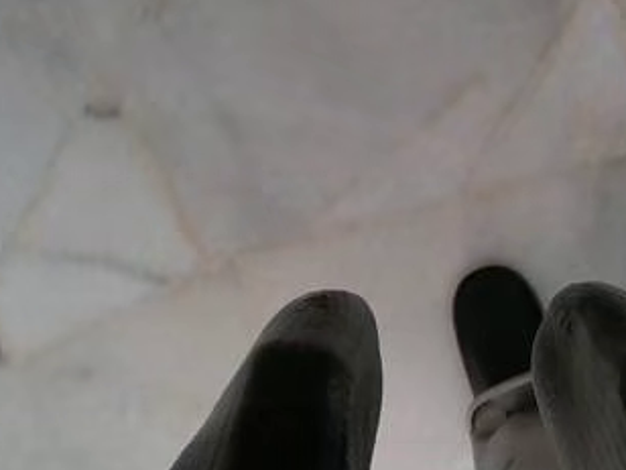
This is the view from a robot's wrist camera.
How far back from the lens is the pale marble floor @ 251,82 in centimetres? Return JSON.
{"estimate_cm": 68}
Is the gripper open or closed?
Open
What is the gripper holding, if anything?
Nothing
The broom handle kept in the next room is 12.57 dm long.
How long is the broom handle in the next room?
12.57 dm
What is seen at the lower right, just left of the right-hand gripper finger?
A black, round-ended object with a pale band
